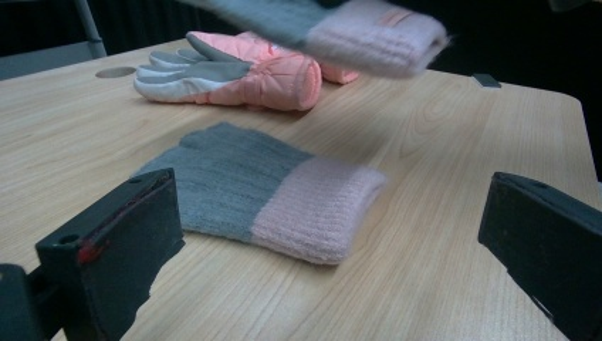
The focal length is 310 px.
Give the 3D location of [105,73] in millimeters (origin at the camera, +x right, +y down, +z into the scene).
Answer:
(-260, -130, 409)

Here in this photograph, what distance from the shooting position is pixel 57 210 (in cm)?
18.8

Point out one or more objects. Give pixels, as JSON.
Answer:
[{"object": "held glove", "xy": [369, 27]}]

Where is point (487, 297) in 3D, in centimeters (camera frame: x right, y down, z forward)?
(8.8, 6.0, 14.2)

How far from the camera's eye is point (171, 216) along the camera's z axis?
0.081m

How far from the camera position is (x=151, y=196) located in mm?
72

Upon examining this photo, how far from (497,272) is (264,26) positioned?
6.65 inches

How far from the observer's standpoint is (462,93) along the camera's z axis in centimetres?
35.7

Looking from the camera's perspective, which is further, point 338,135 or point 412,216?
point 338,135

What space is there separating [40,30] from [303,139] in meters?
1.579

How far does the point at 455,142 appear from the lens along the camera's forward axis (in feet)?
0.860

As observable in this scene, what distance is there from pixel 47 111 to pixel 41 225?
0.190 meters

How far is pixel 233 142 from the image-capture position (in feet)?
0.753

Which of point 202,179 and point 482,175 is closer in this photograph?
point 202,179

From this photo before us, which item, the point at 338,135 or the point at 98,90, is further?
the point at 98,90

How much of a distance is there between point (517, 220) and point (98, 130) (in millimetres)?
313

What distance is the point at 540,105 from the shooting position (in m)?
0.331

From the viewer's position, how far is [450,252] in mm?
164
